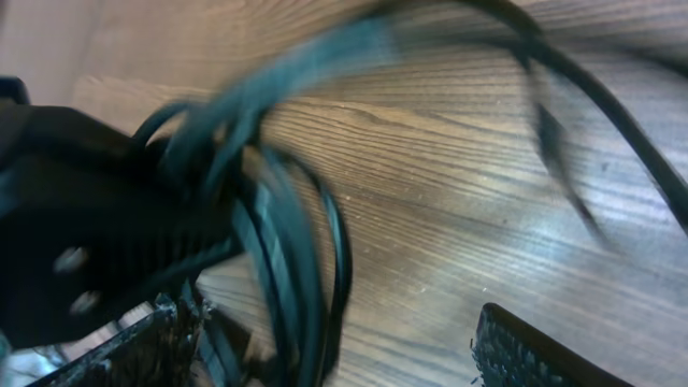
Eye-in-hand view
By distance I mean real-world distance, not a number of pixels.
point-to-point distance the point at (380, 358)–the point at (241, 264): 17.0 cm
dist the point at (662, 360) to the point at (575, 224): 7.9 cm
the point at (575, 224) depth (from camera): 21.3 cm
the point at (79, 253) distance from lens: 9.9 cm
